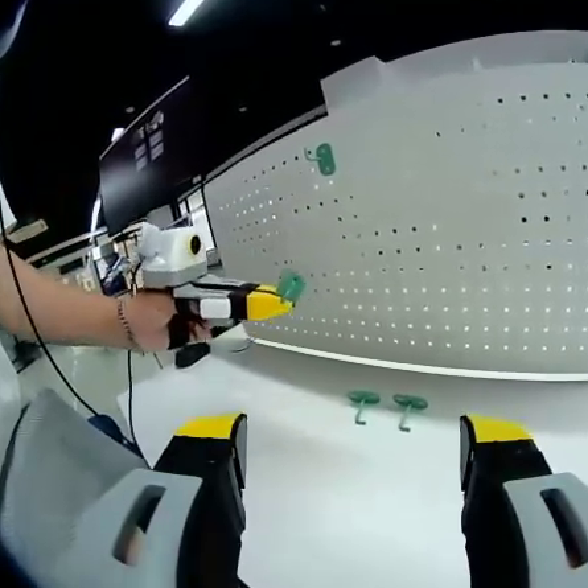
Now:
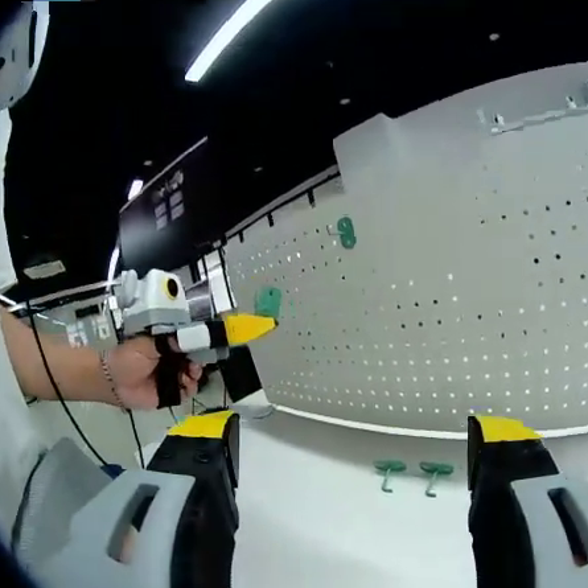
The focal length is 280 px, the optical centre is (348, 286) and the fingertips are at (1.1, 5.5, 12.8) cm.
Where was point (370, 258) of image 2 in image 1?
[350, 186]
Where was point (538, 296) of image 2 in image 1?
[521, 232]
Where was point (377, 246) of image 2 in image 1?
[358, 174]
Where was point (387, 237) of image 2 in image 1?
[367, 163]
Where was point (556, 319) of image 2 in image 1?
[540, 257]
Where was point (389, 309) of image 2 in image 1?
[366, 236]
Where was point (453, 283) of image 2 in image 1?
[434, 211]
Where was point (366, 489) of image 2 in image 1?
[340, 422]
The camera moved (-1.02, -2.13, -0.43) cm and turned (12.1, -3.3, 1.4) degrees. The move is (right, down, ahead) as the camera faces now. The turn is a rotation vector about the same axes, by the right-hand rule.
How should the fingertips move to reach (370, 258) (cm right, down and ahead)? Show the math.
In image 1: (350, 186)
Lens distortion: too large to triangulate
Depth ≈ 37.3 cm
Right of the camera = (x - centre x) · depth / focal length = (370 - 348) · 37.3 / 280 = 2.9 cm
Down from the camera = (y - centre y) · depth / focal length = (258 - 286) · 37.3 / 280 = -3.7 cm
From the fingertips = (right, down, depth) - fingertips = (2.9, -3.7, 37.3) - (1.1, 5.5, 12.8) = (1.8, -9.2, 24.5) cm
Is that point where the fingertips would close? no
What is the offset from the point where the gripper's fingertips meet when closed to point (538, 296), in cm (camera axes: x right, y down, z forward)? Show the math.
In image 1: (521, 232)
Lens distortion: too large to triangulate
Depth ≈ 25.5 cm
Right of the camera ≈ 20.8 cm
Down from the camera ≈ 1.1 cm
From the fingertips = (right, down, depth) - fingertips = (20.8, 1.1, 25.5) - (1.1, 5.5, 12.8) = (19.7, -4.4, 12.7) cm
Is that point where the fingertips would close? no
